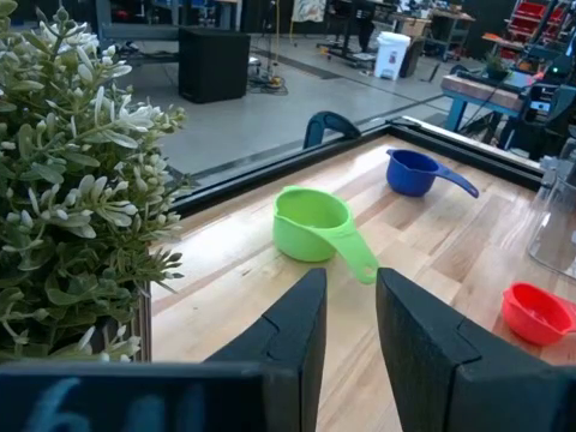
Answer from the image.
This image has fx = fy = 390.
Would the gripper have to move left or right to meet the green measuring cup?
Left

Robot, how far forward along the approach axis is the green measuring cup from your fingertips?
0.248 m

